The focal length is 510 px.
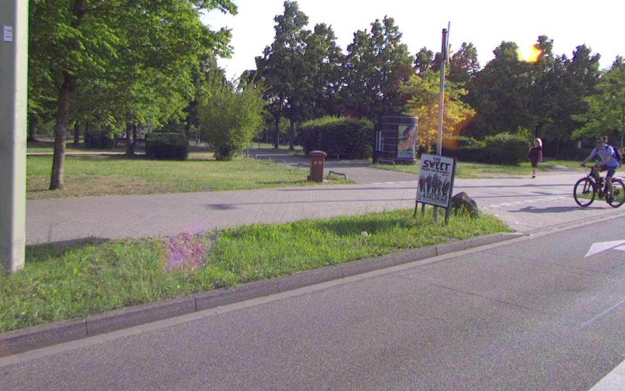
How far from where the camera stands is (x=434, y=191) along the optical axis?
369 inches

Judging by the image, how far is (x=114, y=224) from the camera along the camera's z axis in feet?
23.9

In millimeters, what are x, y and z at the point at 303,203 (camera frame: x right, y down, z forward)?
(-204, 157, 10410)

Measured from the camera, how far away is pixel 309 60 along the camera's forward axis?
44.8 m

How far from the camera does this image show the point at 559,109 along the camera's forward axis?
54508mm

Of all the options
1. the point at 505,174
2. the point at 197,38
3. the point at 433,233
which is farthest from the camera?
the point at 505,174

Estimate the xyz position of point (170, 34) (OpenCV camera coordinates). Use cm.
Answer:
(-329, -358, 1129)

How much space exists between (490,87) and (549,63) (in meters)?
8.99

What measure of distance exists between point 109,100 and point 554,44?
55.8 metres

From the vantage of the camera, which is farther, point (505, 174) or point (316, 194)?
point (505, 174)

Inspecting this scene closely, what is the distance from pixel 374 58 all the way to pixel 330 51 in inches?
236

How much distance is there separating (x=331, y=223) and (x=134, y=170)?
422 inches

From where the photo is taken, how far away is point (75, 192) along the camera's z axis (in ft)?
33.0

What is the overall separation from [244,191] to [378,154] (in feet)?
59.7

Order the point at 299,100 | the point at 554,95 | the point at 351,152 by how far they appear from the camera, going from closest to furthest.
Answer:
the point at 351,152
the point at 299,100
the point at 554,95

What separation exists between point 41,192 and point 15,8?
20.5 ft

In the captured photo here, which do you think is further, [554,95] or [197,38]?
[554,95]

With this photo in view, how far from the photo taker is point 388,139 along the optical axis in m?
28.0

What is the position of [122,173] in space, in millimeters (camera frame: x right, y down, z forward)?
(-6076, -661, 15744)

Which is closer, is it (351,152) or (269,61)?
(351,152)

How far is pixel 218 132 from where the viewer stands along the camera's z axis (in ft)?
89.9

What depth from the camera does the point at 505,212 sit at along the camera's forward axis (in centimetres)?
1134

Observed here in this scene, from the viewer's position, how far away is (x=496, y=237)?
28.5ft
